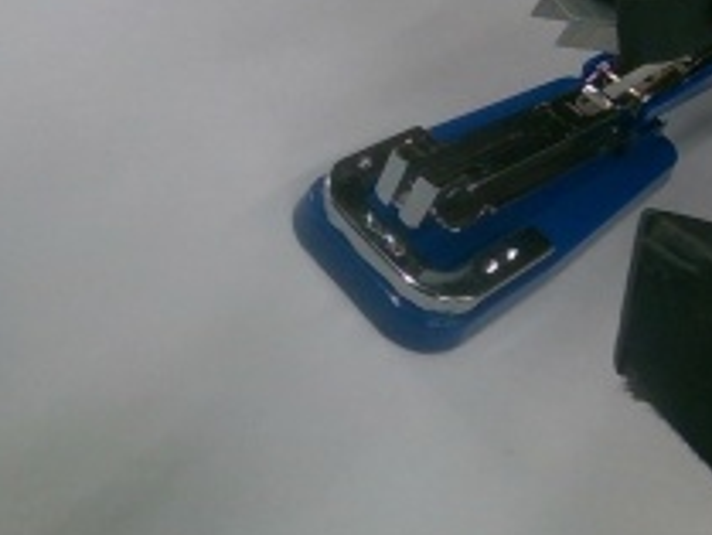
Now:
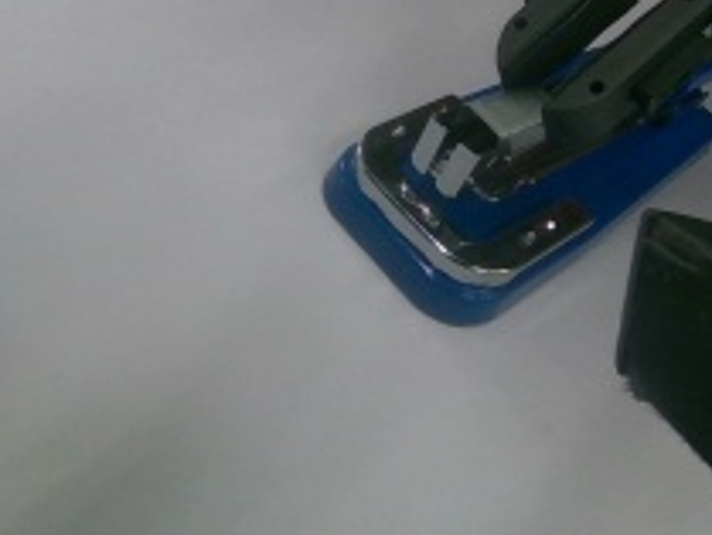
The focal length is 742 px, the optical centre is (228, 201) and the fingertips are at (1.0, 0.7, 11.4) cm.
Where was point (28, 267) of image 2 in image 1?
[15, 286]
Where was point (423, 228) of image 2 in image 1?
[389, 258]
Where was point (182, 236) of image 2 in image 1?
[158, 264]
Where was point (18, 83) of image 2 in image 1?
[3, 111]
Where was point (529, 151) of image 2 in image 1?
[492, 180]
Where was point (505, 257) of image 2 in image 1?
[468, 285]
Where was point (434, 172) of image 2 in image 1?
[397, 203]
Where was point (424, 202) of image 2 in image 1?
[389, 233]
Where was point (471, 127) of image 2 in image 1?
[433, 160]
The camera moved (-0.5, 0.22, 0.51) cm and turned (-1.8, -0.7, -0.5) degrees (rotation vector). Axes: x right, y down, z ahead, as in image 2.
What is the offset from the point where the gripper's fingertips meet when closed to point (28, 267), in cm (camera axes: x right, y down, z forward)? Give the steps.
Same point in image 1: (15, 286)
Lens distortion: small
With the camera's turn undone = (15, 286) rotated by (1.8, 0.7, 0.5) degrees = (25, 260)
Shift in y = 260 - 267 = -7 px, too small to triangulate
Depth ~ 17.6 cm
Right of the camera = (x - centre x) * depth / focal length = (28 - 228) * 17.6 / 742 = -4.7 cm
Down from the camera = (y - centre y) * depth / focal length = (267 - 201) * 17.6 / 742 = 1.6 cm
From the fingertips = (right, down, depth) - fingertips = (-4.7, 1.6, 17.6) - (1.0, 0.7, 11.4) = (-5.7, 0.9, 6.2) cm
If I closed now, would that point be between the fingertips? no
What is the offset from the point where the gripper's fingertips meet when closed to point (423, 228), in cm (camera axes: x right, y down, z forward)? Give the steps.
Same point in image 1: (389, 258)
Lens distortion: small
With the camera's turn undone = (389, 258) rotated by (1.8, 0.7, 0.5) degrees = (398, 236)
Shift in x = 398 - 423 = -25 px
Pixels from centre = 398 - 228 = 170 px
Depth = (focal length * move right - pixels from centre * move ahead) / shift = (742 * (-0.5) - 170 * 0.51) / (-25) = (-371 - 86.7) / (-25) = -457.7 / (-25) = 18.3 cm
Right of the camera = (x - centre x) * depth / focal length = (423 - 228) * 18.3 / 742 = 4.8 cm
Down from the camera = (y - centre y) * depth / focal length = (228 - 201) * 18.3 / 742 = 0.7 cm
From the fingertips = (right, down, depth) - fingertips = (4.8, 0.7, 18.3) - (1.0, 0.7, 11.4) = (3.8, 0.0, 6.9) cm
If I closed now, would that point be between the fingertips? no
